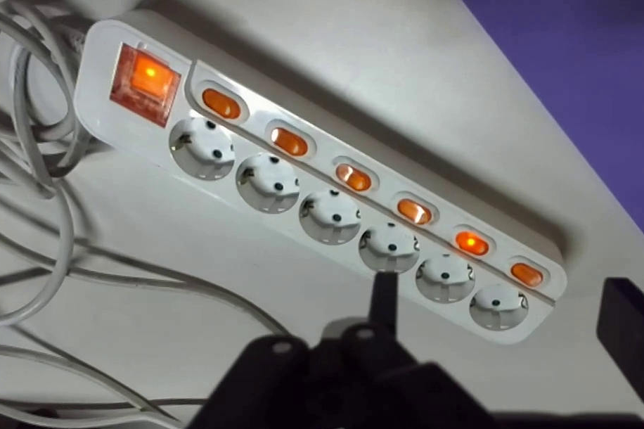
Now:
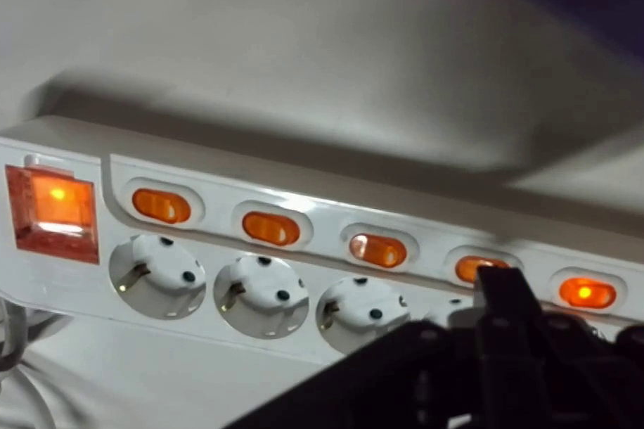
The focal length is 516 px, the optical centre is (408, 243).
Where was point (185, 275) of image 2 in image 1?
[214, 152]
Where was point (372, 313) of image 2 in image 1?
[334, 216]
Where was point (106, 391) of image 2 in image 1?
[118, 214]
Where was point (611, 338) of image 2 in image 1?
[477, 275]
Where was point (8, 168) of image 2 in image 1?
[123, 45]
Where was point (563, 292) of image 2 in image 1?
[458, 238]
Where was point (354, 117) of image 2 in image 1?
[363, 85]
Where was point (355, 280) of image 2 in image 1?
[331, 192]
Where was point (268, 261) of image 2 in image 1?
[276, 161]
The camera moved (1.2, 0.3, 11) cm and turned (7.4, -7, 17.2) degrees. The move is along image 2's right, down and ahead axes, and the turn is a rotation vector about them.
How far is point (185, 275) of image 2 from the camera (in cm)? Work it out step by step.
In image 1: (214, 152)
Lens distortion: small
With the camera's turn undone = (214, 152) rotated by (-7.4, 7, -17.2) degrees = (276, 270)
Disparity in x = 276 - 185 = 91 px
Pixels from centre = 276 - 408 = -132 px
Depth = (focal length * move right - pixels from centre * move ahead) / disparity = (516 * 1.2 - (-132) * 11) / 91 = (619.2 - (-1452)) / 91 = 2071.2 / 91 = 22.8 cm
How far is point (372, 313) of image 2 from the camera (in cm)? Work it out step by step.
In image 1: (334, 216)
Lens distortion: small
With the camera's turn undone = (334, 216) rotated by (-7.4, 7, -17.2) degrees = (402, 295)
Disparity in x = 402 - 372 = 30 px
Pixels from centre = 402 - 408 = -6 px
Depth = (focal length * move right - pixels from centre * move ahead) / disparity = (516 * 1.2 - (-6) * 11) / 30 = (619.2 - (-66)) / 30 = 685.2 / 30 = 22.8 cm
